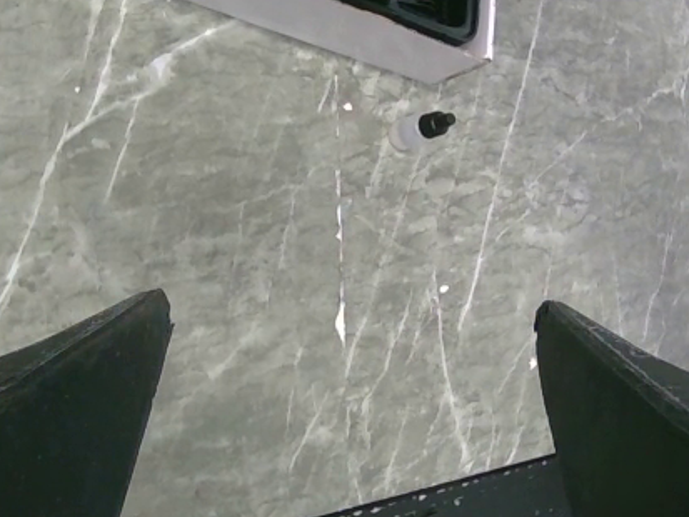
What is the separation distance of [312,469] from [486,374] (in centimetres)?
15.2

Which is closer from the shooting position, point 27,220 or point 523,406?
point 27,220

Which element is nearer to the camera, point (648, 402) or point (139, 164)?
point (648, 402)

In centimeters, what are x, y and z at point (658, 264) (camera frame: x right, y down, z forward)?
(29.7, 0.6, 60.4)

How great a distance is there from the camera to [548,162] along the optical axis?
0.53m

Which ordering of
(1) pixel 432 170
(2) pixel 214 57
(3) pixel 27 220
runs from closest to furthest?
(3) pixel 27 220 < (2) pixel 214 57 < (1) pixel 432 170

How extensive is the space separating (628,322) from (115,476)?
0.54m

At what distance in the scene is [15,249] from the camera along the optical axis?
32.0cm

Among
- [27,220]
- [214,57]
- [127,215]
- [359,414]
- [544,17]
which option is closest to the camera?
[27,220]

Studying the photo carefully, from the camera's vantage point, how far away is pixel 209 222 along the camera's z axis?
37.1 centimetres

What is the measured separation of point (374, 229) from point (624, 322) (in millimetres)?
279

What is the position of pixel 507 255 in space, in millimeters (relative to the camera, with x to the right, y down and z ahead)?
(126, -2, 497)

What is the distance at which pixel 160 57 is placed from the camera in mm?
360

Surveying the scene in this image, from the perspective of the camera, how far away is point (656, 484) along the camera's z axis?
0.275ft

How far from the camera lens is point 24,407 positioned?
0.303 ft

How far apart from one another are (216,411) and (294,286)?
0.09m

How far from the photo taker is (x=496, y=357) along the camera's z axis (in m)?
0.48

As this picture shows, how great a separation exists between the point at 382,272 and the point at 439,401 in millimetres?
100

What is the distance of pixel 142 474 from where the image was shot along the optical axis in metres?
0.35

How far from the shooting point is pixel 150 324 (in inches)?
5.56

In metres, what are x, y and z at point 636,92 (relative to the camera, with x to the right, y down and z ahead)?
(0.277, -0.158, 0.599)

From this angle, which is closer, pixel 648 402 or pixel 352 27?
pixel 648 402

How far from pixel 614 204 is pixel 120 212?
0.42 metres
